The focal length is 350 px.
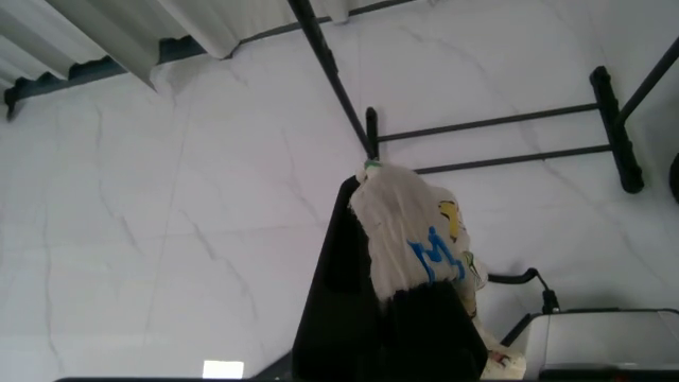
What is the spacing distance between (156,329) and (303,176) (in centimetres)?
76.0

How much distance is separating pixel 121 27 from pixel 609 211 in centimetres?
195.2

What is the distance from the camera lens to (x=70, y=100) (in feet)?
6.134

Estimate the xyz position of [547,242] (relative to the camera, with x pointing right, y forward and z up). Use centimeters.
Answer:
(59.2, 95.8, -13.9)

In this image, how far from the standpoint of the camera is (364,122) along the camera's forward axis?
4.172 ft

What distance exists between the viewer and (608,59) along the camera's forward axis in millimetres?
1086

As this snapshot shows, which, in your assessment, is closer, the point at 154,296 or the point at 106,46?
the point at 154,296

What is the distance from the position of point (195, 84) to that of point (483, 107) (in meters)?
1.266

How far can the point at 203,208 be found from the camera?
53.30 inches

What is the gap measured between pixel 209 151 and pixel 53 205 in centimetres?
85.6

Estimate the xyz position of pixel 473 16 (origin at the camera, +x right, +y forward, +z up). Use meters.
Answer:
(0.518, 1.290, 0.668)

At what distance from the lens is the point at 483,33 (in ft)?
4.112

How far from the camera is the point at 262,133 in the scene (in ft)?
4.584

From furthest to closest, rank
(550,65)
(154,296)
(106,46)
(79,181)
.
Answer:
(79,181), (106,46), (154,296), (550,65)

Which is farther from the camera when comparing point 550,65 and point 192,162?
point 192,162

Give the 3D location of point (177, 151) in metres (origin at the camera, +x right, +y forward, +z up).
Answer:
(-0.697, 1.501, 0.183)

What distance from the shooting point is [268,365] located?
3.480ft

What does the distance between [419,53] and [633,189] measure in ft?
2.666

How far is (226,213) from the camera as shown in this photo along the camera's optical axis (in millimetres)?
1312

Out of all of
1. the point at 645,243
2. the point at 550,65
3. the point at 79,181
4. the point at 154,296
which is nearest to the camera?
the point at 645,243

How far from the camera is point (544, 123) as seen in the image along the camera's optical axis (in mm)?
1075

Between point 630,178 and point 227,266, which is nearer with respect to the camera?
point 630,178

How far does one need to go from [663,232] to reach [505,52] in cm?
72.3
